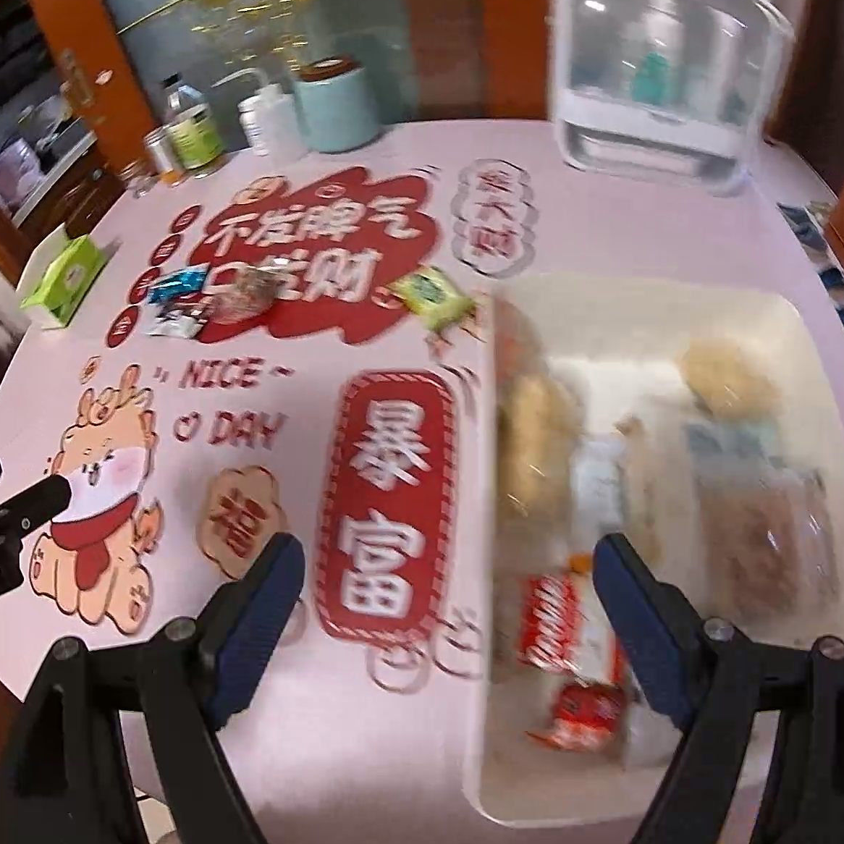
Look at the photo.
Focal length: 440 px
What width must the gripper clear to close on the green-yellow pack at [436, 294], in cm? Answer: Looks like 4.4 cm.
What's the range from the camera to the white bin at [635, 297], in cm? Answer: The camera is 27.3 cm from the white bin at [635, 297].
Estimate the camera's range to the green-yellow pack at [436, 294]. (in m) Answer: 0.362 m or so.
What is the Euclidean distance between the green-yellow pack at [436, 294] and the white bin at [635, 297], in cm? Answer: approx 16.4 cm
